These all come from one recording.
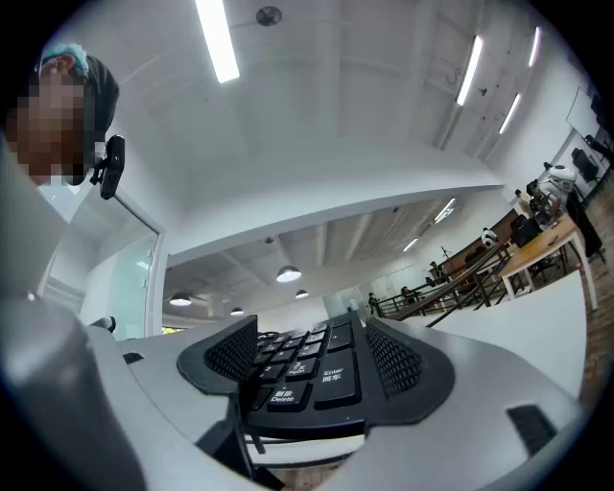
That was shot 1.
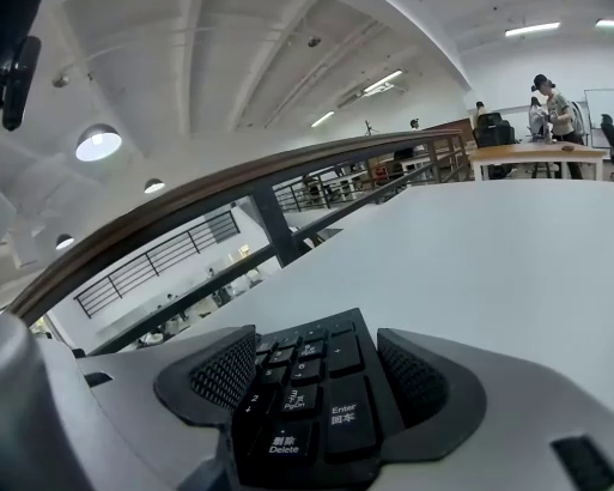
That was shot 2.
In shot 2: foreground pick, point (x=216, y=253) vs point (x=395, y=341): point (x=395, y=341)
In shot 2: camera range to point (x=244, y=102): 333.4 centimeters
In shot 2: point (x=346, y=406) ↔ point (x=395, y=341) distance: 3.6 centimeters
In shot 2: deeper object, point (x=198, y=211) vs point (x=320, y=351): point (x=198, y=211)
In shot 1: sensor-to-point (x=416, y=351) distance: 3.9 centimeters
